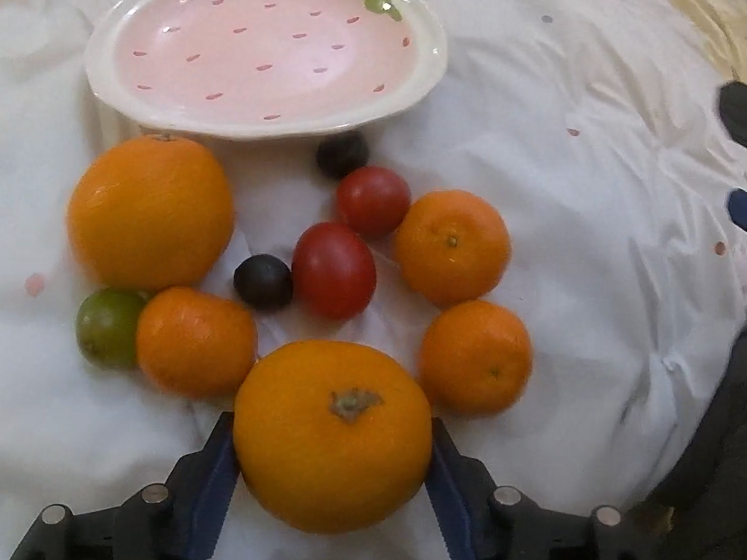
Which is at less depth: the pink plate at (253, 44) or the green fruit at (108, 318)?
The green fruit
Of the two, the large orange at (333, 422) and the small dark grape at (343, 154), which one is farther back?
The small dark grape
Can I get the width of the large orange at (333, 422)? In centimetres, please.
About 5.3 cm
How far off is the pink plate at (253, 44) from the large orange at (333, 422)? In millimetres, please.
About 206 mm
